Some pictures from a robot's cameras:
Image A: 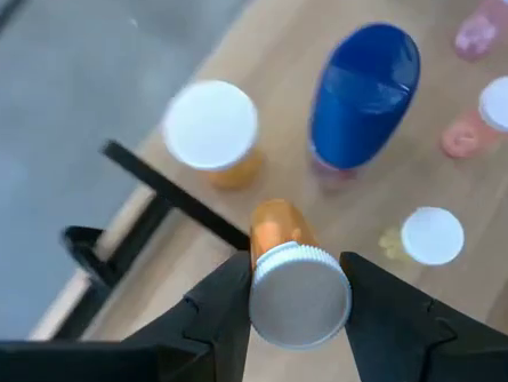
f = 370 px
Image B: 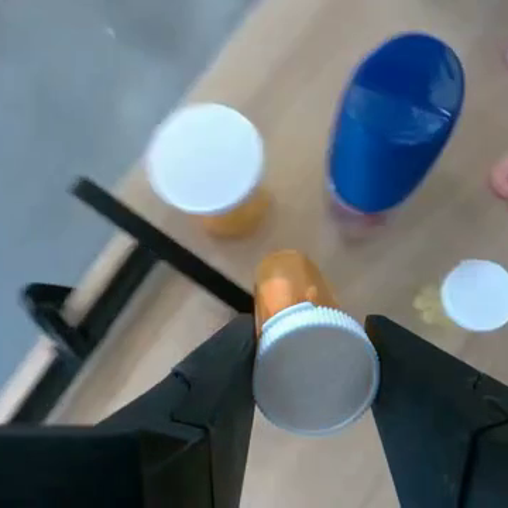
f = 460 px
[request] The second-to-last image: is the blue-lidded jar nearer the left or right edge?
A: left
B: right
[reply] B: right
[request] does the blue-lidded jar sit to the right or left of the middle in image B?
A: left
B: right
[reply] B: right
